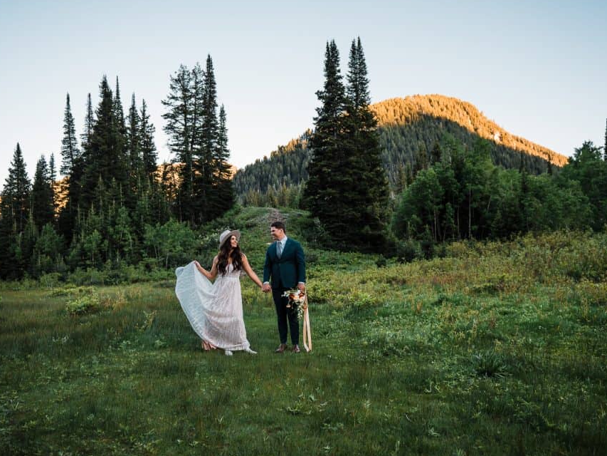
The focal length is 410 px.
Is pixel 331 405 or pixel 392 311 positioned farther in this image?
pixel 392 311

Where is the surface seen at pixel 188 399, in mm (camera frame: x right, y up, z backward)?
(-1652, -2462, -5971)

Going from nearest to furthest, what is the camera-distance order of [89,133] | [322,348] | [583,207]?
[322,348]
[583,207]
[89,133]

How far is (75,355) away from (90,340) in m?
1.14

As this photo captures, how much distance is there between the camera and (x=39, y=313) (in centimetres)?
1413

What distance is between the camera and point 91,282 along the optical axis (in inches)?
1152

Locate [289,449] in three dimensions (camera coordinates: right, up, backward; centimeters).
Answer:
(-14, -236, -439)

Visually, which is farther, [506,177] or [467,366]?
[506,177]

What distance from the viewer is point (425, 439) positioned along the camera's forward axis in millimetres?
4568

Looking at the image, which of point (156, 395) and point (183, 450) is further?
point (156, 395)

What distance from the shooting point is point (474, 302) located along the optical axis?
12529 mm

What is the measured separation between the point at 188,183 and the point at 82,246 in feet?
41.1

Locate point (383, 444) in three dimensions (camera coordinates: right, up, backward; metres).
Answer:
(0.89, -2.38, -4.49)

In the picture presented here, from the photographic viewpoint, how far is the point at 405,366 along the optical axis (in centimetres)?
732

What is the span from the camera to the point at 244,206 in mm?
55346

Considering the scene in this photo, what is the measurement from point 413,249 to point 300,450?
88.4 ft

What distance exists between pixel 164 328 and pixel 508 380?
8626 millimetres

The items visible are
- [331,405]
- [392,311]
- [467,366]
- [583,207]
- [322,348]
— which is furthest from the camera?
[583,207]

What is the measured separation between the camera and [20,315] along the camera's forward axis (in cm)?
1340

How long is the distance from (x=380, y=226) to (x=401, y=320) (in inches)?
943

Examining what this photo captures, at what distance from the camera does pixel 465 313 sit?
1110cm

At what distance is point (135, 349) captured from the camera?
932 centimetres

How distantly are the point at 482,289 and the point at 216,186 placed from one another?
3628 cm
